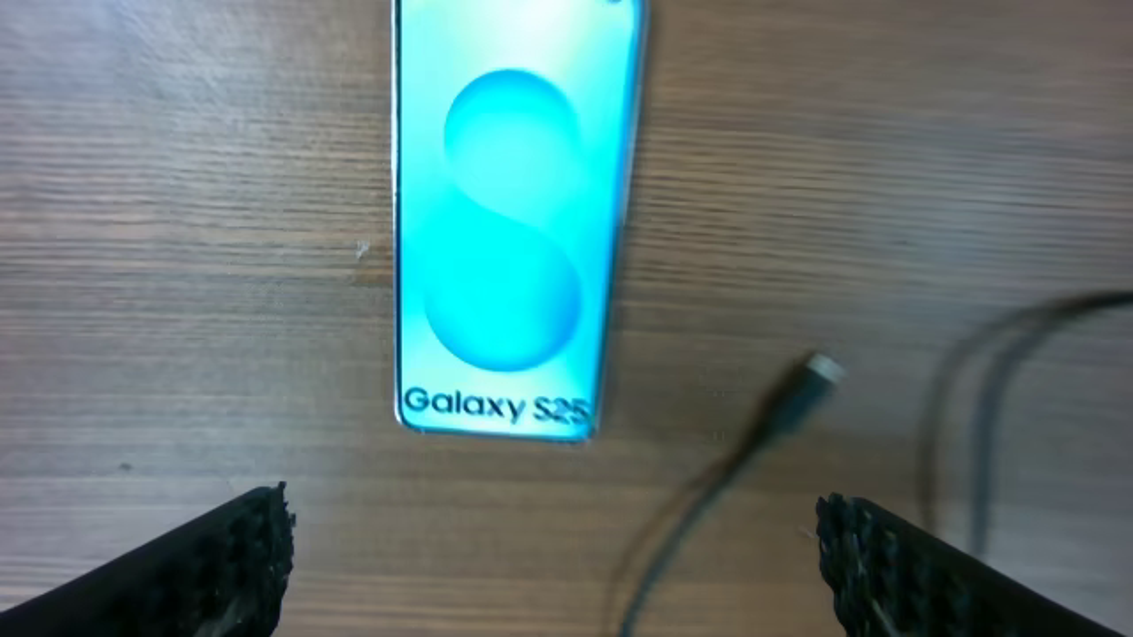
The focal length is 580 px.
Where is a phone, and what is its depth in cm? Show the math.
Position in the image: (517, 69)
Edges: (395, 220), (622, 220)
Apparent size = 622 - 395 = 227 px
Physical size ≈ 7.2 cm
Distance = focal length * physical size / apparent size = 580 * 7.2 / 227 = 18.4 cm
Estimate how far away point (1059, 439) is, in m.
0.23
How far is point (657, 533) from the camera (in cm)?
23.3
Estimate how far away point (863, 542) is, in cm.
8.9
